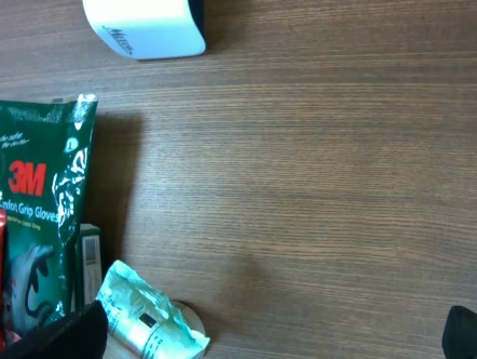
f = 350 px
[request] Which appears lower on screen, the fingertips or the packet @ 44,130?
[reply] The fingertips.
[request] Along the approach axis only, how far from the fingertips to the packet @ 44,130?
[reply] 244 millimetres.
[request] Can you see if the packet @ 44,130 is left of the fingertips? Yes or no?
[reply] Yes.
